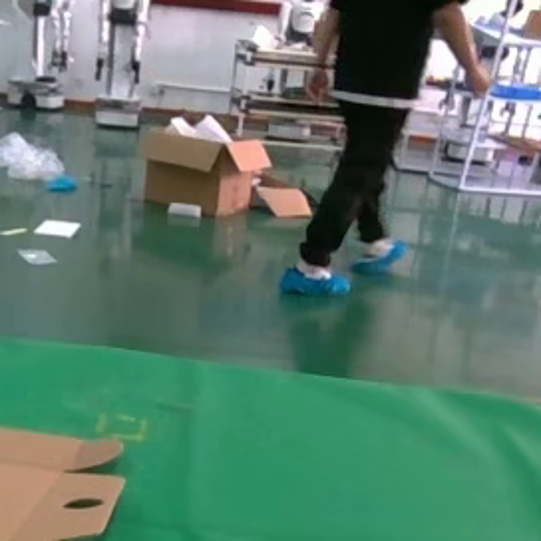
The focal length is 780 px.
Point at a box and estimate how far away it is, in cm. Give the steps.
Pixel: (205, 174)
Endpoints: (149, 169), (251, 181)
Apparent size = √((251 − 149)² + (181 − 169)²) = 103 px
True size ≈ 56.4 cm
Depth = focal length × true size / apparent size = 780 × 56.4 / 103 = 427.1 cm
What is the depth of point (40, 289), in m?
3.062
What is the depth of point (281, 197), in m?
4.432
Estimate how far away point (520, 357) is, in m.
2.973
